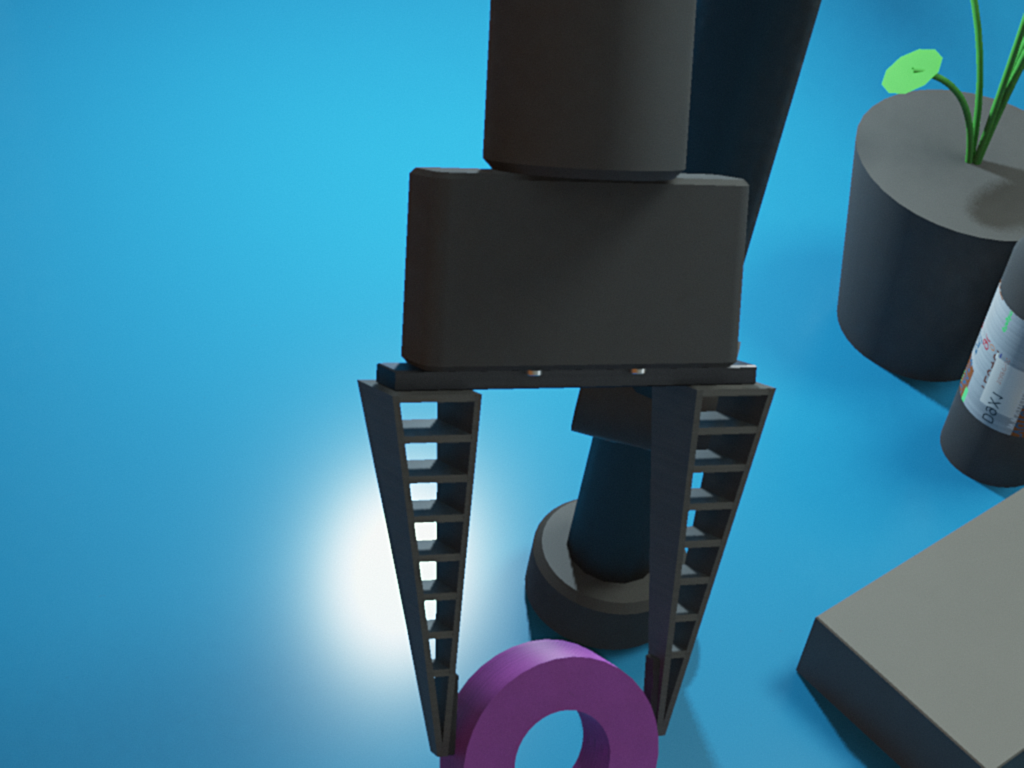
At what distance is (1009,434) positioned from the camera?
1195mm

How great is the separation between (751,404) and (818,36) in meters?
0.92

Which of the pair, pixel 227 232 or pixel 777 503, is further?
pixel 227 232

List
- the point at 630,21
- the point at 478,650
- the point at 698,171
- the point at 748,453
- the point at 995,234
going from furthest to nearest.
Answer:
the point at 995,234
the point at 478,650
the point at 698,171
the point at 748,453
the point at 630,21

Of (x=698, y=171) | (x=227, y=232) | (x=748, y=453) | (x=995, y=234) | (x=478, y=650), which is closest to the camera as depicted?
(x=748, y=453)

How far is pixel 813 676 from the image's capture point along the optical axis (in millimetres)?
1090

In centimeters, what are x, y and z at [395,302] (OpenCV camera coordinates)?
(-6.8, -4.7, 126.1)

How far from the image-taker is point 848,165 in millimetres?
1428

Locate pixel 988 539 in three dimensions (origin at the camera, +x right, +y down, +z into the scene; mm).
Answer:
(248, 81, 1129)

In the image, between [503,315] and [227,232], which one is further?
[227,232]

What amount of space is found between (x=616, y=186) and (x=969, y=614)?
0.53 m

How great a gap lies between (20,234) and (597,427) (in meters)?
0.42

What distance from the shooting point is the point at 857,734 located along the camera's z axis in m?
1.08

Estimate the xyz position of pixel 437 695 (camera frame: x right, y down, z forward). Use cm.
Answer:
(-2.2, 9.3, 64.7)

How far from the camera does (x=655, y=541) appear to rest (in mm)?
673

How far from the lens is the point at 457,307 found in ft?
2.01

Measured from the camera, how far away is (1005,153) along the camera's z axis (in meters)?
1.24

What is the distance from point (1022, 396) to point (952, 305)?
3.00 inches

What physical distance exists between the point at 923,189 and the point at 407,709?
41.6cm

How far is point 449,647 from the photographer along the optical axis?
0.64 m

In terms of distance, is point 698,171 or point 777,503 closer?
point 698,171

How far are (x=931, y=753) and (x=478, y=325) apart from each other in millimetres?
512

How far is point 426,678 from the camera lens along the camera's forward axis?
25.09 inches
